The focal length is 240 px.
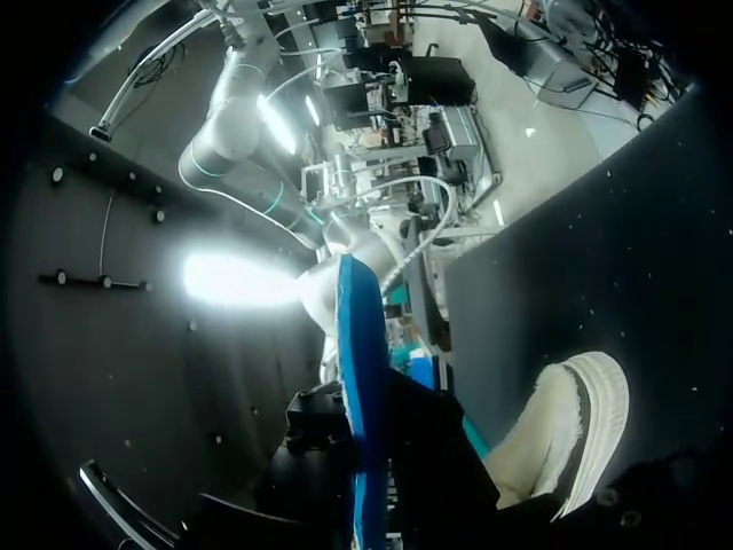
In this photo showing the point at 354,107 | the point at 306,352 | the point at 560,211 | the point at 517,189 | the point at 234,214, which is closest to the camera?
the point at 560,211

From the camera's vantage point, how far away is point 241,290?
2.483m

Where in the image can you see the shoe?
[573, 435]

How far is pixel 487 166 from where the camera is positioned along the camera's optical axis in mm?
1437

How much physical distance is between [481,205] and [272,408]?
11.669 feet

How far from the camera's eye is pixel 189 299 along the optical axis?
6.278 ft

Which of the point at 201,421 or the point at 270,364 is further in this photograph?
the point at 270,364

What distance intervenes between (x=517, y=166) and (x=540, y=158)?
0.839ft

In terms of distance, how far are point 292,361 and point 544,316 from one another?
386.3 cm

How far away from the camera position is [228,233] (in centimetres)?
244.4

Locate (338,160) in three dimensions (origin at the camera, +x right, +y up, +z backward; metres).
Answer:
(-0.255, 0.913, -1.668)

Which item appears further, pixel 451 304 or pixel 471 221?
pixel 471 221

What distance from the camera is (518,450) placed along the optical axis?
0.453 feet

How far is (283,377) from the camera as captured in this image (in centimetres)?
328.7

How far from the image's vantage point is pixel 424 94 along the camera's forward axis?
4.697 feet

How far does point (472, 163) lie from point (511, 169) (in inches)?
20.45

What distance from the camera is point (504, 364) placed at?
0.984 feet

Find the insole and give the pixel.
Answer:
(361, 379)

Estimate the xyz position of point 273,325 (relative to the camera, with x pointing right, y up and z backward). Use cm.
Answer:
(-141.8, -64.0, -323.9)
